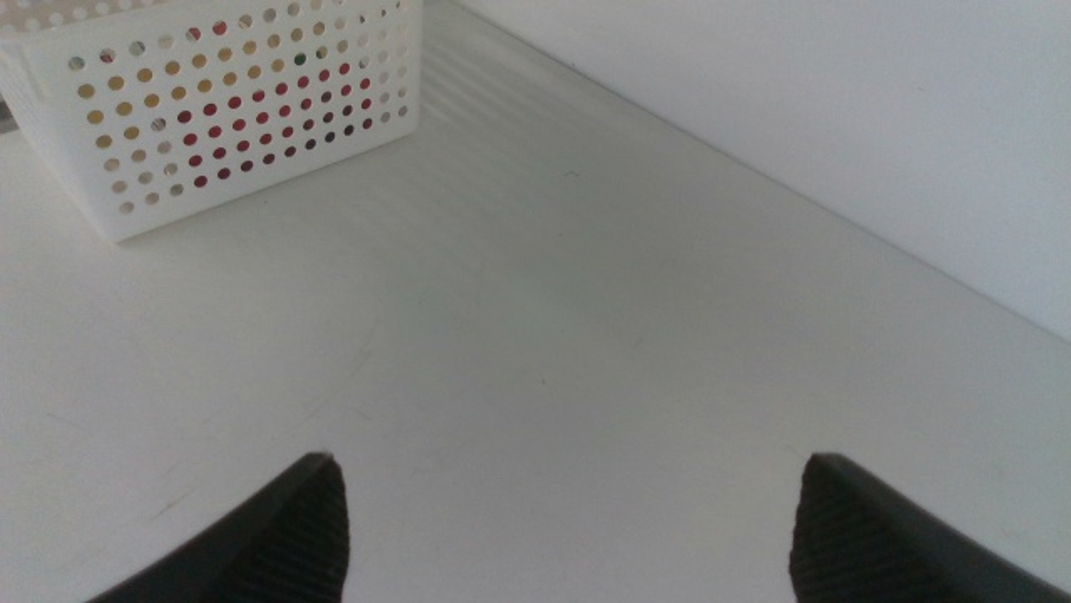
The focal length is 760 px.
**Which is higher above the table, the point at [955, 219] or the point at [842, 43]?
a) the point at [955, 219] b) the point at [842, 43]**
b) the point at [842, 43]

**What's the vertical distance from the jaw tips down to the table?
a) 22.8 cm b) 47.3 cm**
a) 22.8 cm

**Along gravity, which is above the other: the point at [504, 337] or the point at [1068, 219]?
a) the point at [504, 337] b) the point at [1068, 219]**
b) the point at [1068, 219]

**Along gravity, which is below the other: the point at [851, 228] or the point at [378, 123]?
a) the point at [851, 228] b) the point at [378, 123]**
a) the point at [851, 228]

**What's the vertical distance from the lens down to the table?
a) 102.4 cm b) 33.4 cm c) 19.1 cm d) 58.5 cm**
b) 33.4 cm

